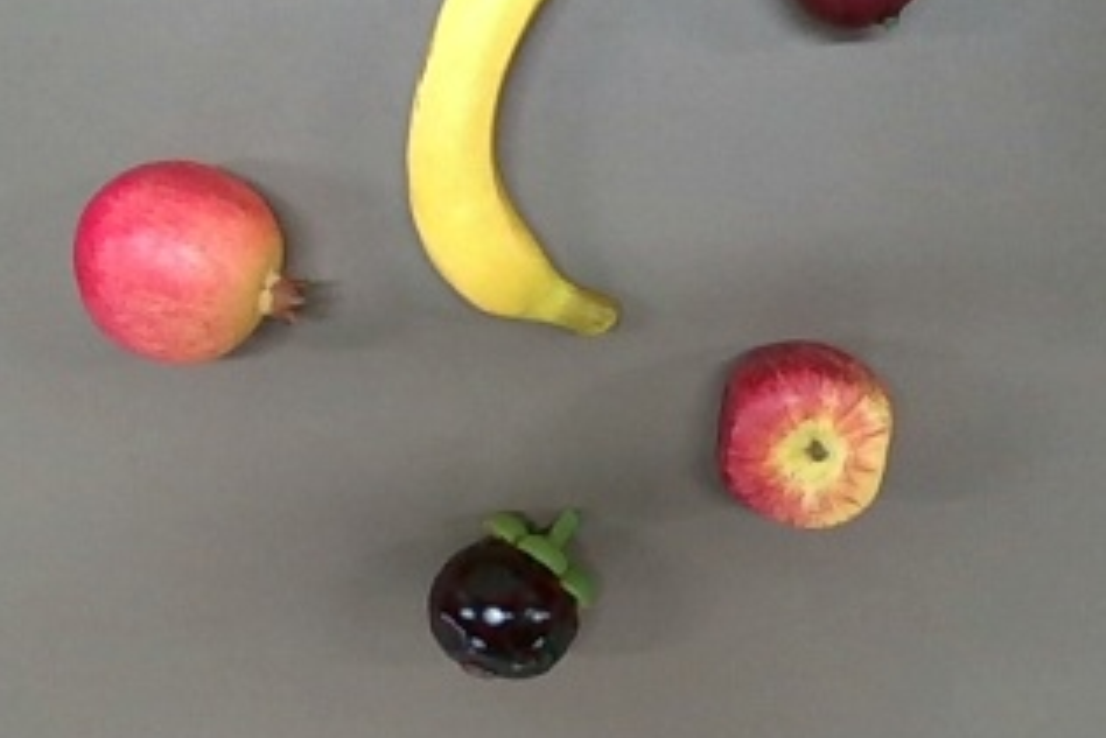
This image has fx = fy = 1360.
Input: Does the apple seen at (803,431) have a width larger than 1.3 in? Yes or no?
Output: yes
